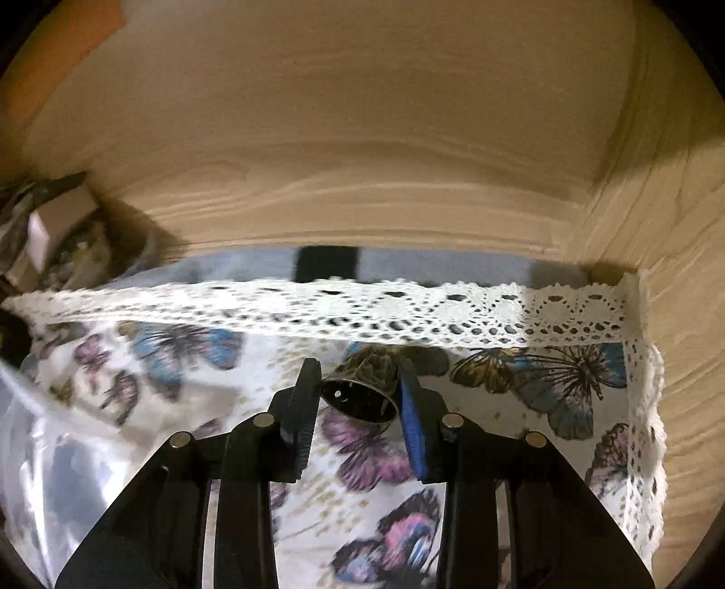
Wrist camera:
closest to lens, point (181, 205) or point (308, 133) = point (308, 133)
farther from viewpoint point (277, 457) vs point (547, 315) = point (547, 315)
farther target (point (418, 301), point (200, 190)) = point (200, 190)
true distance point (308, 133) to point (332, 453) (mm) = 167
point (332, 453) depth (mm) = 111
